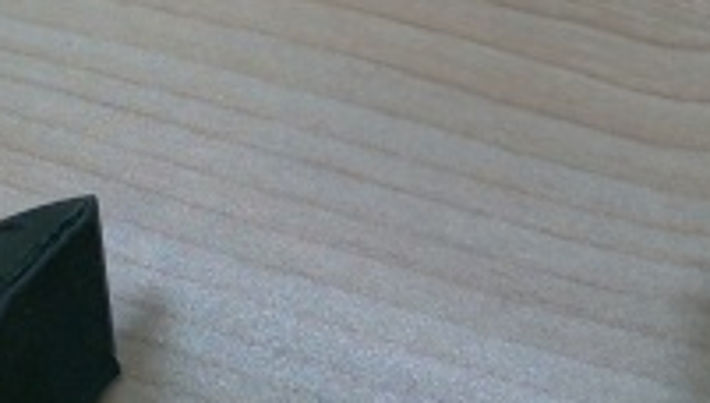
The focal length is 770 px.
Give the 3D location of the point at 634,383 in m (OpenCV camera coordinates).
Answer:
(0.035, 0.023, 0.097)

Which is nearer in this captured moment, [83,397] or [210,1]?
[83,397]

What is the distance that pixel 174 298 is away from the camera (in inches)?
4.07

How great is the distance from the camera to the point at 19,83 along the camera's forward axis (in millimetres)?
119

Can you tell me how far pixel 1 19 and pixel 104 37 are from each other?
0.018 metres

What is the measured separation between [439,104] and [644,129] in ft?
0.100

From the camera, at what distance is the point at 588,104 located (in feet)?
0.376

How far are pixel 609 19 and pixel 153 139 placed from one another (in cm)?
7.4

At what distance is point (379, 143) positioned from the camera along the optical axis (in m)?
0.113

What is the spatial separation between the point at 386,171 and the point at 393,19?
0.028m

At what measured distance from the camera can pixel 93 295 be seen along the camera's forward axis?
0.279ft

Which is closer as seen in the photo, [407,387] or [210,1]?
[407,387]

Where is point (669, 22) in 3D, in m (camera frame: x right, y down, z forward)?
(0.050, -0.029, 0.121)

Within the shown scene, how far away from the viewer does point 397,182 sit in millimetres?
110

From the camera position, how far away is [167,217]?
0.109m

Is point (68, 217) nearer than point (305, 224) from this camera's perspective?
Yes

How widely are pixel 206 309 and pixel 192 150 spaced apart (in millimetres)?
25

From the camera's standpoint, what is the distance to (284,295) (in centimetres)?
10.3

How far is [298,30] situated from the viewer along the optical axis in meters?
0.122

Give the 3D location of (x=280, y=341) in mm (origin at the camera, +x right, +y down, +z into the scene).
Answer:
(-10, 18, 100)

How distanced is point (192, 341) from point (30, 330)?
0.030m
